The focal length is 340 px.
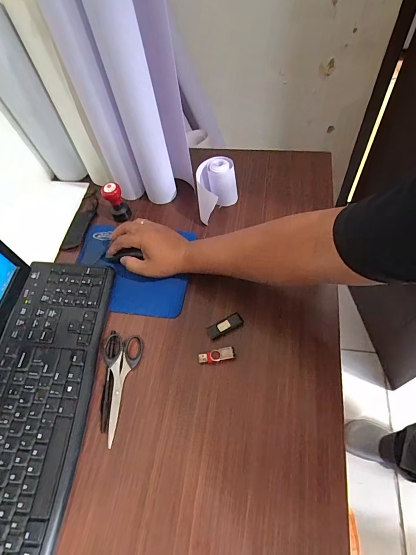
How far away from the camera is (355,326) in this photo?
4.040 feet

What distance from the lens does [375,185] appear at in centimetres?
118.8

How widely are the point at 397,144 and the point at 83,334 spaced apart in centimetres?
108.9

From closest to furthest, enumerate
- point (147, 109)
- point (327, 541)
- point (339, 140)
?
point (327, 541) → point (147, 109) → point (339, 140)

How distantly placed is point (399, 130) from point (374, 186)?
8.08 inches

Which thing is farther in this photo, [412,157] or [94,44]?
[412,157]

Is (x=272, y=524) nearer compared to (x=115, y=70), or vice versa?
(x=272, y=524)

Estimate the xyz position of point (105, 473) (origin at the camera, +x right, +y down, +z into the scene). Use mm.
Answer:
(-133, 253, 435)

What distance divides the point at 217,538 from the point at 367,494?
0.84 m

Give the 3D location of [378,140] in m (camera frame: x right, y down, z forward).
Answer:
(0.519, -0.418, 1.025)

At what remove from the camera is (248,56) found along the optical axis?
803 millimetres

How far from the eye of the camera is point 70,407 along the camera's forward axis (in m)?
0.47

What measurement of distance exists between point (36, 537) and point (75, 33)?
63.1 centimetres

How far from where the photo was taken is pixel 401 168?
1153mm

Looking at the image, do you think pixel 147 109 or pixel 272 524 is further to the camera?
pixel 147 109

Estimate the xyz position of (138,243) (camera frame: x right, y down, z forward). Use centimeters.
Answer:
(-11.2, -5.5, 54.5)

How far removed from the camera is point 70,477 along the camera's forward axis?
434mm

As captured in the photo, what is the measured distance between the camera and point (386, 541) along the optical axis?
3.100 ft

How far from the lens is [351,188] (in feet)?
3.89

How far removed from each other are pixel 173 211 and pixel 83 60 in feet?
0.89

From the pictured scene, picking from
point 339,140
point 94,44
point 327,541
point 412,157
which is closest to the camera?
point 327,541

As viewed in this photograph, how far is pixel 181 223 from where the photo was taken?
2.138 ft

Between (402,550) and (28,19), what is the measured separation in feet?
4.73
